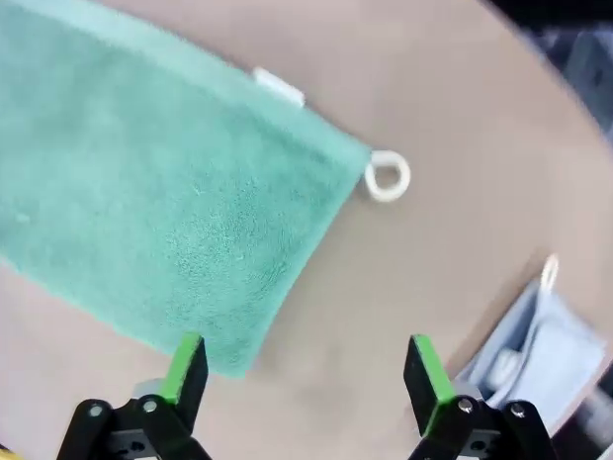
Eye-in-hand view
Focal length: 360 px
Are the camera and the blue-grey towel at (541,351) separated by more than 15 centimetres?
Yes.
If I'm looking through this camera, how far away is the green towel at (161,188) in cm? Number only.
19.7
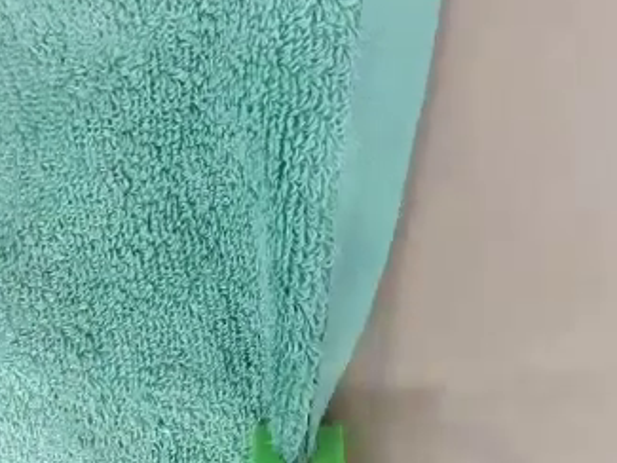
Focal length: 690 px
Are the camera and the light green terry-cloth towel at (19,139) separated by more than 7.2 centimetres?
Yes.
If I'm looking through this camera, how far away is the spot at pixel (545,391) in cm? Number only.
15.2
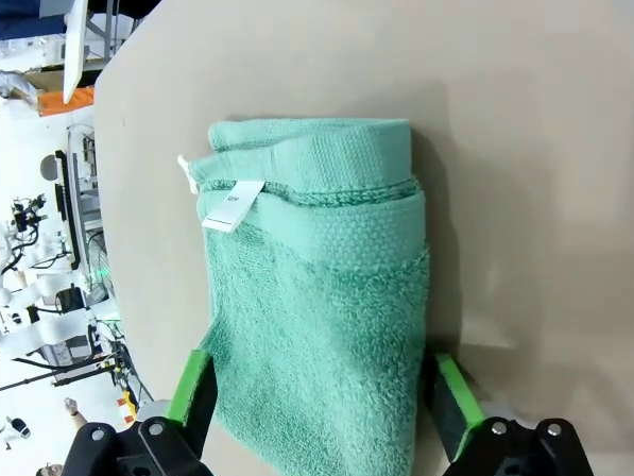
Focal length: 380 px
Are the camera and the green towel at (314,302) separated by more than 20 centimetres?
No.
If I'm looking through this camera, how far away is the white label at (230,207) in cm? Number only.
18.2
